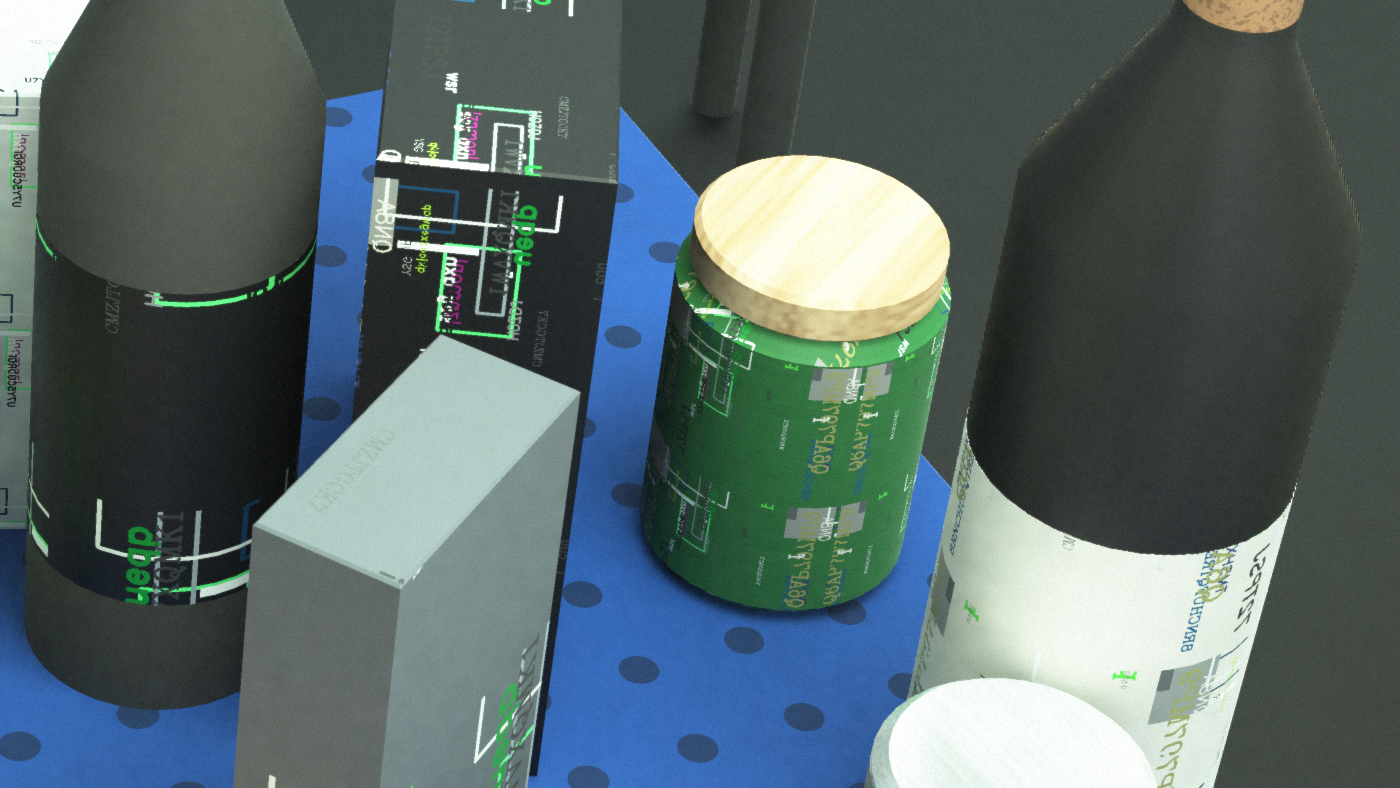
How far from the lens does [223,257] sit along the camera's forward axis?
1.091m

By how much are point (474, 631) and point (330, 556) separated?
0.067 metres

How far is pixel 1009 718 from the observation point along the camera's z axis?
1.063 m

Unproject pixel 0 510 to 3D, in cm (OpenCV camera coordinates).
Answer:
(-20.9, 3.5, 123.4)

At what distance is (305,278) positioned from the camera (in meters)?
1.124

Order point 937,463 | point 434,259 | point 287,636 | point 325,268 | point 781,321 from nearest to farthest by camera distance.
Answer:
1. point 287,636
2. point 434,259
3. point 781,321
4. point 325,268
5. point 937,463

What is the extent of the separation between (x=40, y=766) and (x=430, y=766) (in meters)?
0.175

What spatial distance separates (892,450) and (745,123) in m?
0.931

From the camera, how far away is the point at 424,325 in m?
1.083

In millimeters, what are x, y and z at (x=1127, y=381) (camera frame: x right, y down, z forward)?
(105, -3, 1020)

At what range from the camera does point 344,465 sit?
3.270 feet

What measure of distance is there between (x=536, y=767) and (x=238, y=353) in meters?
0.156

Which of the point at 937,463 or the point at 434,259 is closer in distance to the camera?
the point at 434,259

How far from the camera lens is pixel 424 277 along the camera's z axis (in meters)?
1.073

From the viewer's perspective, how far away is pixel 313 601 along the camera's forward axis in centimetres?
98.1

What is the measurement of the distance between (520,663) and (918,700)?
0.103m

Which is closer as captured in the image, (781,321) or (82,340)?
(82,340)

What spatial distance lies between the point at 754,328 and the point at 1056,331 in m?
0.181

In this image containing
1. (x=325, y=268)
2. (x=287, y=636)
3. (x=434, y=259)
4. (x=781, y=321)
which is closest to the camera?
(x=287, y=636)

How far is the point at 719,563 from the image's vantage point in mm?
1240

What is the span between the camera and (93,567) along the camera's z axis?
1157 millimetres

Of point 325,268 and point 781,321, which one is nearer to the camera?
point 781,321

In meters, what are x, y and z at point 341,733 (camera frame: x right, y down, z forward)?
(-0.087, 0.082, 1.000)
